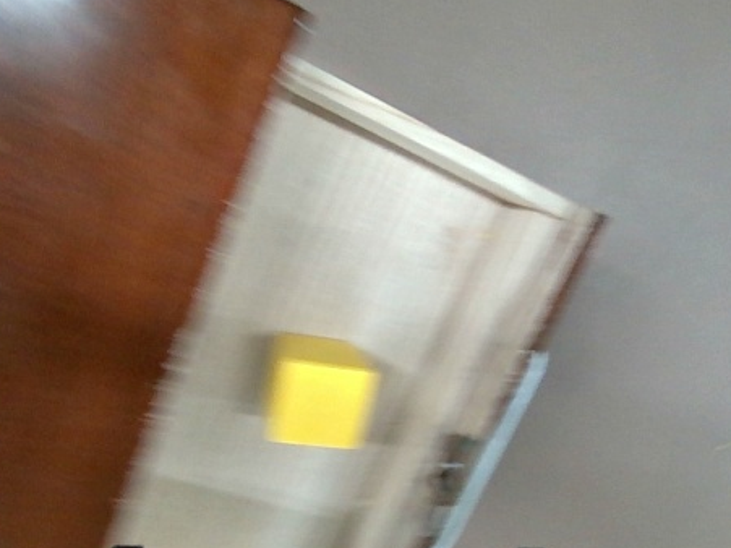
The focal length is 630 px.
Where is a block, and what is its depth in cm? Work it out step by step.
Pixel: (323, 398)
Edge pixels: (312, 444), (328, 338)
Apparent size = √((328 - 312)² + (444 - 338)²) = 107 px
Physical size ≈ 6.4 cm
Depth = focal length × physical size / apparent size = 630 × 6.4 / 107 = 37.7 cm
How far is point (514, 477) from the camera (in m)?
0.578
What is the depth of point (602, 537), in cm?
61.6
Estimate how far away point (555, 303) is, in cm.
34.1
